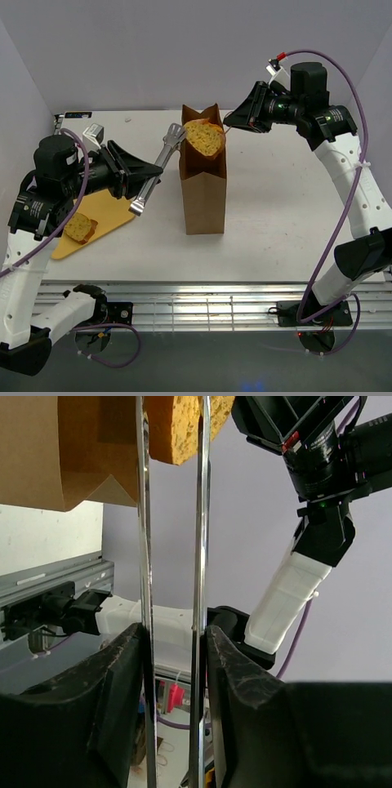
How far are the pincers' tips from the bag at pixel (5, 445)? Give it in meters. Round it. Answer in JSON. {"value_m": 0.15}
